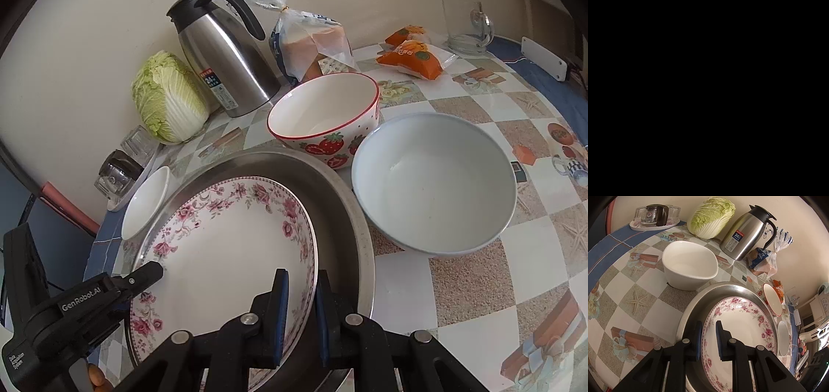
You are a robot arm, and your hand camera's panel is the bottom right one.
Q1. Identify whichever of the white slant-rimmed bowl near column 690, row 265 and the point at column 733, row 353 lies farther from the camera.
A) the white slant-rimmed bowl near column 690, row 265
B) the point at column 733, row 353
A1. A

Q2. Please tell me the depth of the point at column 760, row 275 as seen from the camera.
A) 0.677 m
B) 1.241 m
C) 0.202 m
D) 0.370 m
A2. D

Q3. What is the Euclidean distance between the point at column 661, row 305 and the white slant-rimmed bowl near column 690, row 265?
A) 0.267 m
B) 0.132 m
A3. B

Q4. What's the camera depth reading for the point at column 775, row 342?
A) 0.265 m
B) 0.156 m
A4. B

